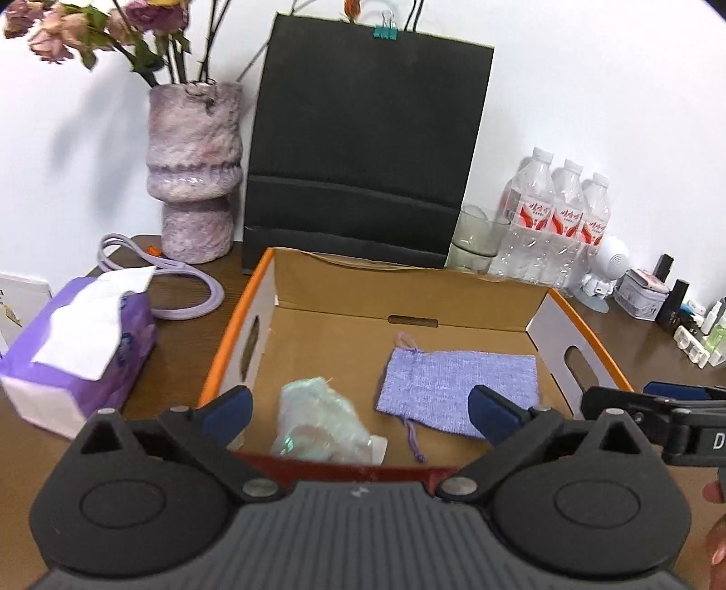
What's the camera's distance to the point at (259,306), in m?
=> Approx. 0.284 m.
Say the depth of the point at (309,264). I need it in m.
=> Approx. 0.342 m.
Give me the range from the camera to the point at (438,199). I need it in m.
=> Approx. 0.372 m.
The point at (306,140) or the point at (576,164), which one's closer?
=> The point at (306,140).
How far from the camera would you say the point at (306,156) is, in m?
=> Approx. 0.353 m.
What distance separates the point at (326,349) from the camera, in m?
=> Approx. 0.326 m.
Estimate the real-world distance between the point at (576,164) and the point at (326,349). I need it in m.
=> Approx. 0.456 m.
